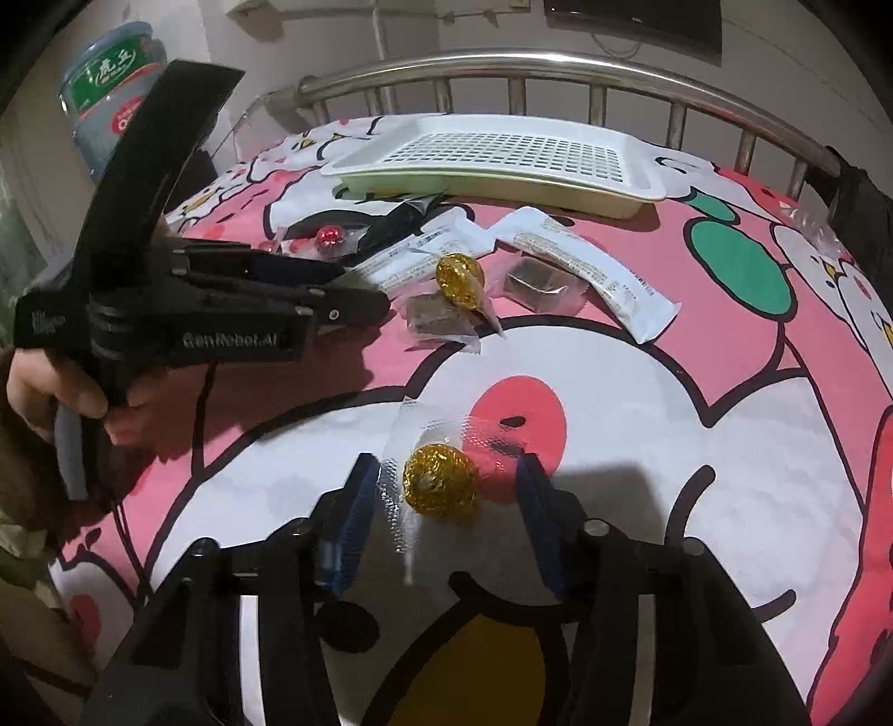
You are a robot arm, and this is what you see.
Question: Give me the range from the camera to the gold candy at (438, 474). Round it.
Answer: 11 cm

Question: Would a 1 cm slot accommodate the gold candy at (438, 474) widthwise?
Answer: no

